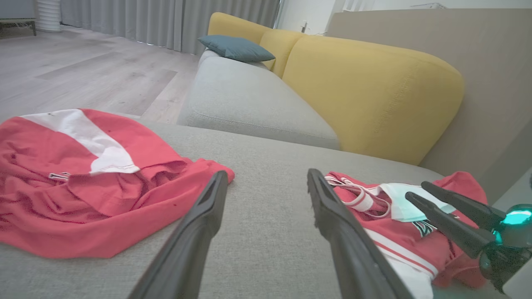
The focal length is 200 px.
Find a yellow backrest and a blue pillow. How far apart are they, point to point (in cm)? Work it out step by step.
Yellow backrest: at (374, 91), depth ≈ 68.0 cm
Blue pillow: at (234, 47), depth ≈ 153.1 cm
Gap across the image ≈ 86.7 cm
Depth gap = 153.1 - 68.0 = 85.1 cm
Total distance = √(gap across the image² + depth gap²) = √(86.7² + 85.1²) = 121.5 cm
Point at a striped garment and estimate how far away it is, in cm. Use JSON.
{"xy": [83, 199], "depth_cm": 17.7}
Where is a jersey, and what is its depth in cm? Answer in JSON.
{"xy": [399, 232], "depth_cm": 24.6}
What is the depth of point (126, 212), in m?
0.18
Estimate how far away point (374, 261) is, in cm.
5.8
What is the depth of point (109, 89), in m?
1.32
